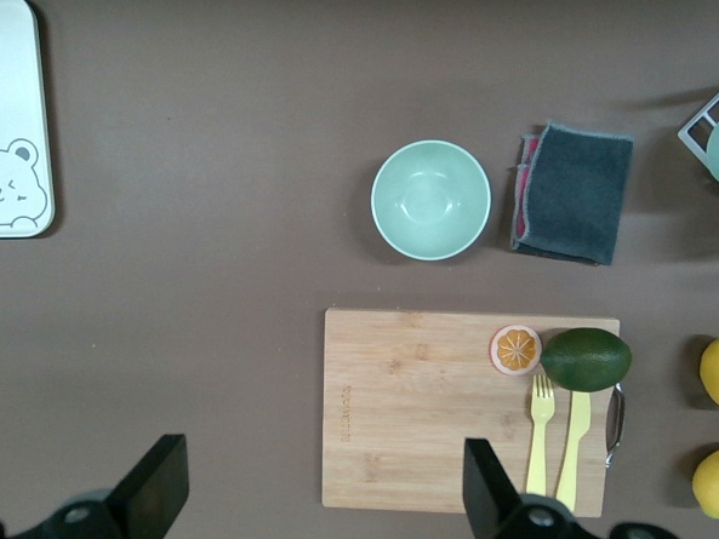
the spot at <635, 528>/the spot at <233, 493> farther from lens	spot at <233, 493>
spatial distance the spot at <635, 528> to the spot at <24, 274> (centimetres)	64.7
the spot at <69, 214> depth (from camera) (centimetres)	54.4
